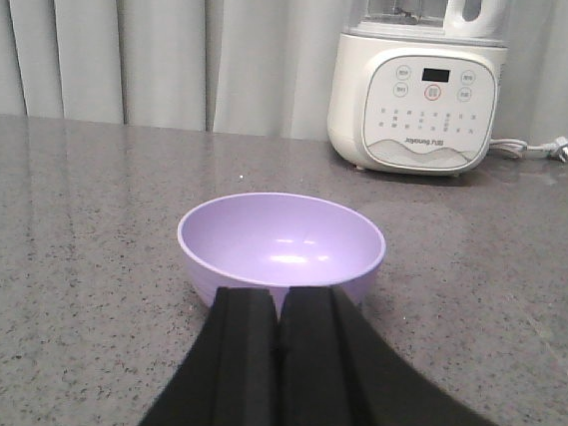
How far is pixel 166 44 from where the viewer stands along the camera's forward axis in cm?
72.6

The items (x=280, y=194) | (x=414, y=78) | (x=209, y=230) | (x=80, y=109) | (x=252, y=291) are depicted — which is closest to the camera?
(x=252, y=291)

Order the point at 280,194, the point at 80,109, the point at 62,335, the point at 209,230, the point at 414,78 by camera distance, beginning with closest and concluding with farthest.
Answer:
the point at 62,335 < the point at 209,230 < the point at 280,194 < the point at 414,78 < the point at 80,109

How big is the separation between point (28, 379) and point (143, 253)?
0.142 meters

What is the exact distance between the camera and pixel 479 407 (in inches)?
10.65

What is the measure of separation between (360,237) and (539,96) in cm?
56.5

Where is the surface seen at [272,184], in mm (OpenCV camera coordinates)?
(-14, -33, 566)

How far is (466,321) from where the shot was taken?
0.343 metres

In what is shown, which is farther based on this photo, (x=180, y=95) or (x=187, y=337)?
(x=180, y=95)

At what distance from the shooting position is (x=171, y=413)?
0.072m

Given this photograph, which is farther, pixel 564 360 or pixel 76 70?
pixel 76 70

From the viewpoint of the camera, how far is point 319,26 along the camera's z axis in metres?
0.703

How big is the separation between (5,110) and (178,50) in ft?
0.960

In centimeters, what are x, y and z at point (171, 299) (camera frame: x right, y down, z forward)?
(-7.7, 5.9, 33.9)

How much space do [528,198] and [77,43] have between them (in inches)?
25.60

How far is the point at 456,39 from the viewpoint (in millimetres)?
549

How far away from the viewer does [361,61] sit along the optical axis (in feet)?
1.869

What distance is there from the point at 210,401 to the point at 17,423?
211 mm

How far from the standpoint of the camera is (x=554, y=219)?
533mm

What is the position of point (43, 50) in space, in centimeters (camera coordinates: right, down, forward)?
(-35.8, -24.3, 72.8)

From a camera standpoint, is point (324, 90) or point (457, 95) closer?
point (457, 95)

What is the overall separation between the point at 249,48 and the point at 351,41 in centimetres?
19.6

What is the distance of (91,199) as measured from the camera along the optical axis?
0.489 m
